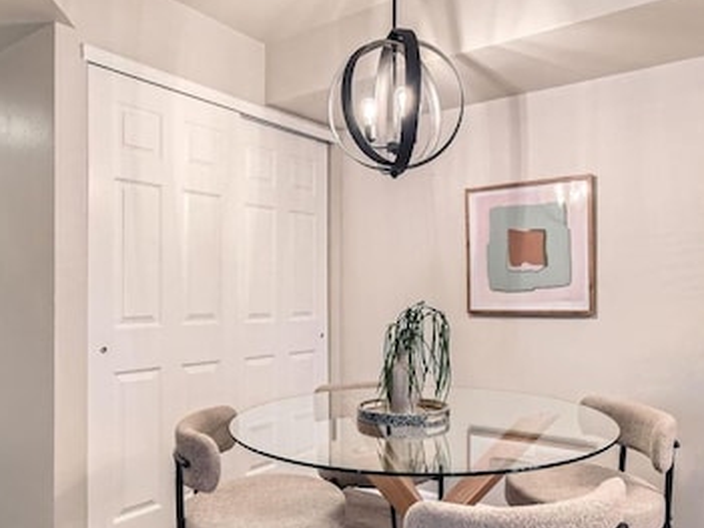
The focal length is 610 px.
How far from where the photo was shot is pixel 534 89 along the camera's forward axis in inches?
118

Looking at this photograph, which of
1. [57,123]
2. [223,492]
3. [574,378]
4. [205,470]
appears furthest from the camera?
[574,378]

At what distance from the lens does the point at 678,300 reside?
2559mm

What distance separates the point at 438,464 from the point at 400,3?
7.01ft

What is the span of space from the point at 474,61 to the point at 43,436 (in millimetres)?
2332

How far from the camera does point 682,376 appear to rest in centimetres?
253

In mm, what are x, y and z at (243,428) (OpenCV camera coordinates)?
(-354, 548, 2009)

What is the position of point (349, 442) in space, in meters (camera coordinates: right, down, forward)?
(0.00, 0.54, 1.81)

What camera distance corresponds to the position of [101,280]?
2526 millimetres

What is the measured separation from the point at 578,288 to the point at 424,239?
2.91 ft

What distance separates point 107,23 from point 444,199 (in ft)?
5.73

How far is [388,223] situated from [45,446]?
2.03m

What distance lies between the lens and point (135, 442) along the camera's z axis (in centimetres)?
263

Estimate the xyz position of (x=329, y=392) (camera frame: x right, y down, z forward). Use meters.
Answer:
(-0.09, 0.57, 2.68)

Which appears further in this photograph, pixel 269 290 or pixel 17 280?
pixel 269 290

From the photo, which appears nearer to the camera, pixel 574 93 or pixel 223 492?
pixel 223 492

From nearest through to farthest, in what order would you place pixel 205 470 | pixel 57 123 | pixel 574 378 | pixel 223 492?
pixel 205 470
pixel 223 492
pixel 57 123
pixel 574 378

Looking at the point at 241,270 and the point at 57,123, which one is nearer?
the point at 57,123

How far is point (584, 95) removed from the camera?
287 centimetres

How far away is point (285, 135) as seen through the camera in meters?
3.48

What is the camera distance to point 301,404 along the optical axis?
94.6 inches

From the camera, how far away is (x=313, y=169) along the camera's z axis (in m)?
3.64

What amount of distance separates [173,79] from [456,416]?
194 cm
